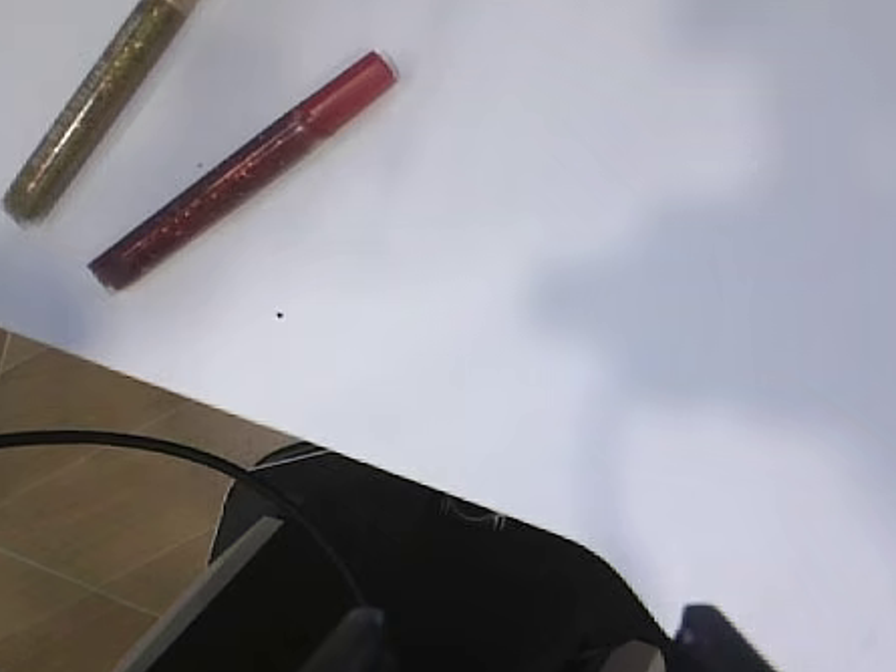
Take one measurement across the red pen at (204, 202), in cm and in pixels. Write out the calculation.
Actual size ≈ 13.1 cm
Edge pixels: (100, 282), (387, 64)
Size in pixels = √((387 - 100)² + (282 - 64)²) = 360 px
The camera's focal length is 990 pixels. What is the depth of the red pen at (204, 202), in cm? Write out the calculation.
Depth = focal length · actual size / size in pixels = 990 · 13.1 / 360 = 36.0 cm
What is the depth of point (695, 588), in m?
0.322
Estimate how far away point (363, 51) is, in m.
0.343
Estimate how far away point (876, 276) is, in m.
0.307
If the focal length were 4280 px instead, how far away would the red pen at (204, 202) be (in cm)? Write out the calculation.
Depth = focal length · actual size / size in pixels = 4280 · 13.1 / 360 = 155.7 cm
